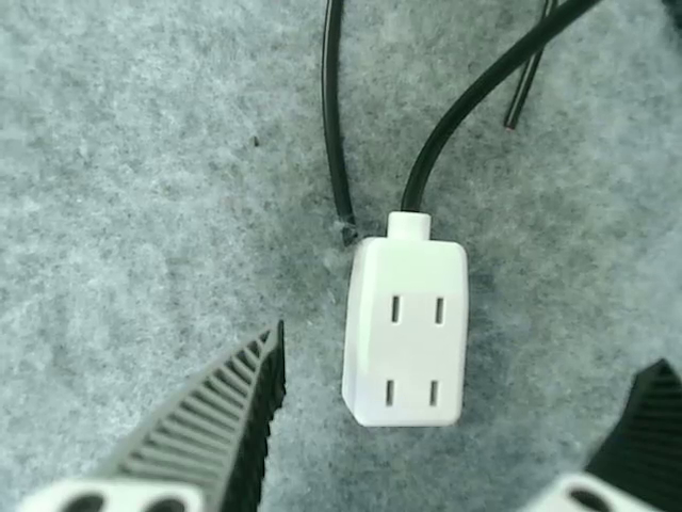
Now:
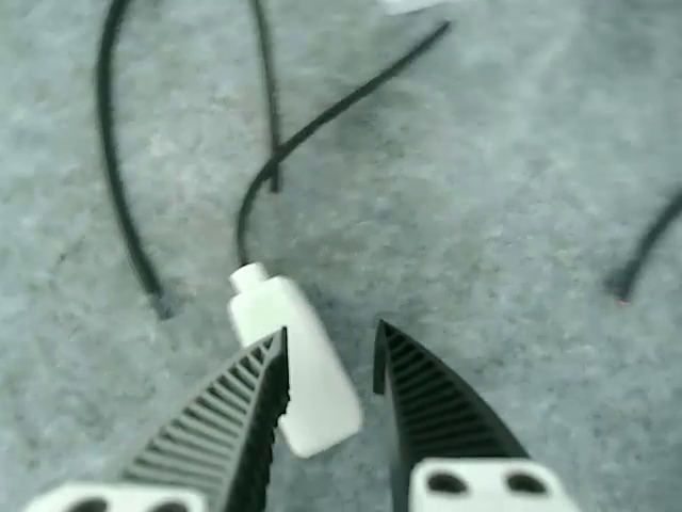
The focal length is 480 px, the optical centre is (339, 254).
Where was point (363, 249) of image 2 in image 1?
[580, 221]
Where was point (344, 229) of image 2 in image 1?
[569, 193]
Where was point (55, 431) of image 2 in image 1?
[208, 326]
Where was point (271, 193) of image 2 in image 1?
[502, 126]
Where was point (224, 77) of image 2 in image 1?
out of view
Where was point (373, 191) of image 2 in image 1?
[618, 156]
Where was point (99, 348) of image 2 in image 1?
[272, 253]
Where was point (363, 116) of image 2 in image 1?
[640, 57]
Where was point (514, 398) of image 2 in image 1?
hidden
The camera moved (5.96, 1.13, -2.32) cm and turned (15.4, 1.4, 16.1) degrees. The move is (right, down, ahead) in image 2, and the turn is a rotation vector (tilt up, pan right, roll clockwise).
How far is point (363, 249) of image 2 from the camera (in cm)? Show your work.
Match in image 1: (580, 221)
Lens distortion: small
With the camera's turn undone = (580, 221) rotated by (-15.4, -1.4, -16.1) degrees = (565, 285)
Shift in x = 565 - 363 = 202 px
Pixels from centre = 565 - 339 = 226 px
Depth = (focal length × move right - pixels from centre × move ahead) / shift = (480 × 5.96 - 226 × (-2.32)) / 202 = (2860.8 - (-524.32)) / 202 = 3385.12 / 202 = 16.8 cm
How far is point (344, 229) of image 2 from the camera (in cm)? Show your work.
Match in image 1: (569, 193)
Lens distortion: small
With the camera's turn undone = (569, 193) rotated by (-15.4, -1.4, -16.1) degrees = (544, 262)
Shift in x = 544 - 344 = 200 px
Pixels from centre = 544 - 339 = 205 px
Depth = (focal length × move right - pixels from centre × move ahead) / shift = (480 × 5.96 - 205 × (-2.32)) / 200 = (2860.8 - (-475.6)) / 200 = 3336.4 / 200 = 16.7 cm
